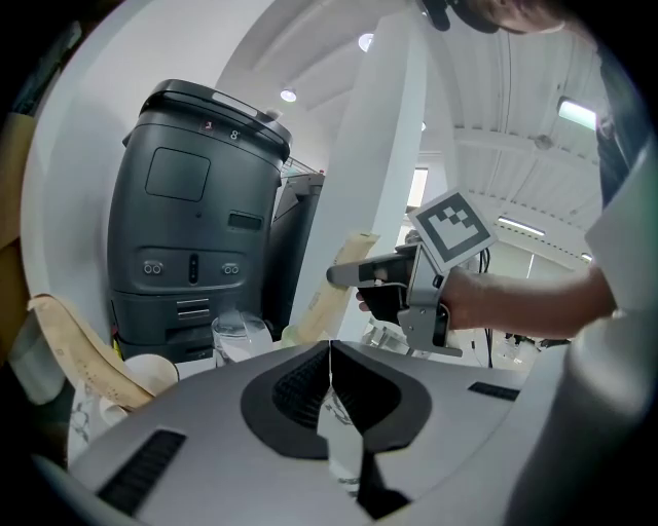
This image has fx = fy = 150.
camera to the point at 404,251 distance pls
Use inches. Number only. 5.8
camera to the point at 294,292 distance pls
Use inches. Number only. 33.3
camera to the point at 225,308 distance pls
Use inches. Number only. 18.8
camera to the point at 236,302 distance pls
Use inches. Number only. 20.0
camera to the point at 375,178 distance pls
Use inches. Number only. 14.8
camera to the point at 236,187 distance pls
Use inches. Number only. 15.5
